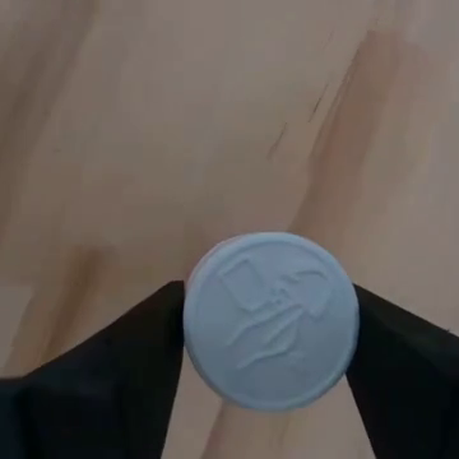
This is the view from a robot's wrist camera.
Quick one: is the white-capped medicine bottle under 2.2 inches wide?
Yes
